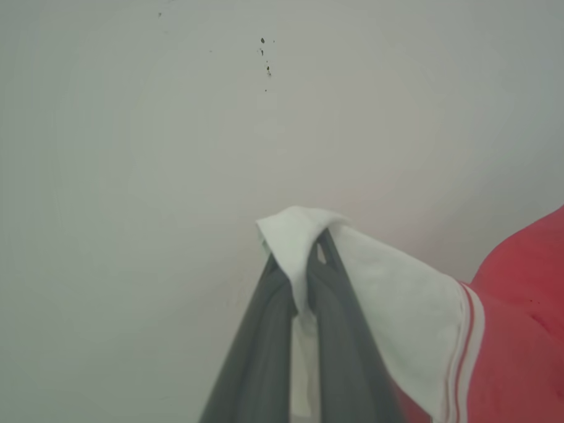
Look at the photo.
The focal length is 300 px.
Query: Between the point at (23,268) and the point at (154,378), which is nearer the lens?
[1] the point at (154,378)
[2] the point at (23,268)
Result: 2
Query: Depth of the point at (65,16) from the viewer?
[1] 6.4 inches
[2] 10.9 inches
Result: 2
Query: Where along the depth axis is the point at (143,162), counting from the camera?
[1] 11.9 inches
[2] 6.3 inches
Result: 1
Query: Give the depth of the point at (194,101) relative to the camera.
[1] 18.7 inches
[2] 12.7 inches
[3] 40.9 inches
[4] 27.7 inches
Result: 2
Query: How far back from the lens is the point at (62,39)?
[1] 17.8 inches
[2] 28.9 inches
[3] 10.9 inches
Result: 3
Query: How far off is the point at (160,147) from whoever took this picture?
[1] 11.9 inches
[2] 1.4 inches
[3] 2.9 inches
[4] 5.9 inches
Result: 1
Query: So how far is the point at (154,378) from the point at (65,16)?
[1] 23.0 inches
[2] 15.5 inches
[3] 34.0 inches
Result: 2
